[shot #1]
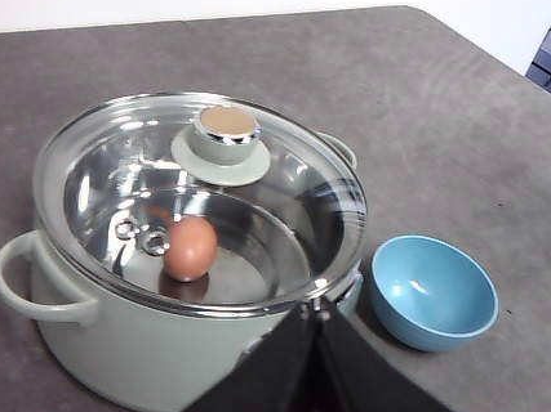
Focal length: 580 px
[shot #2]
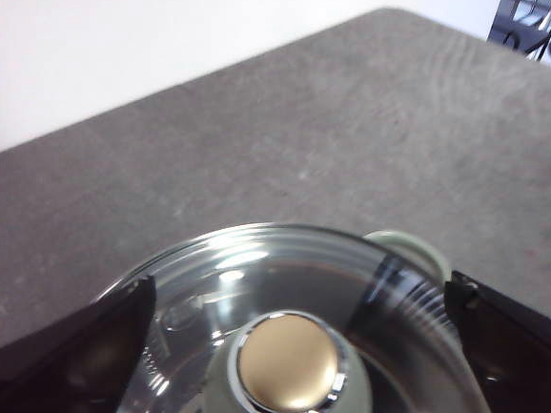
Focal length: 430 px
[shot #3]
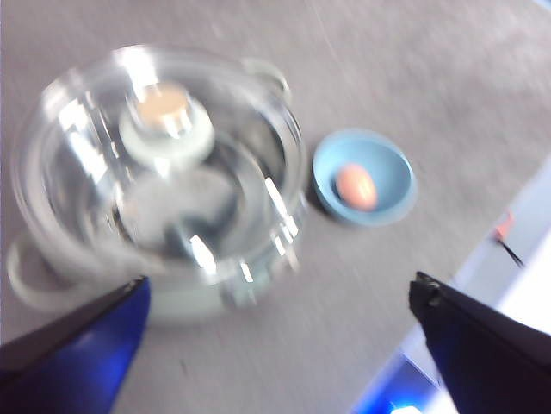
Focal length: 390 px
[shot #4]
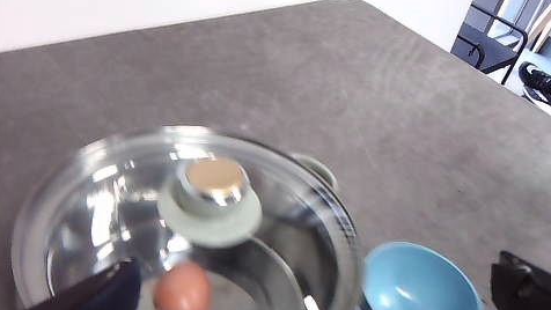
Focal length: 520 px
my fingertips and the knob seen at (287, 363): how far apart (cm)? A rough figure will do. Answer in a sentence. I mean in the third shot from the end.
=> The straight-line distance between the gripper tips and the knob seen at (287, 363) is 6 centimeters.
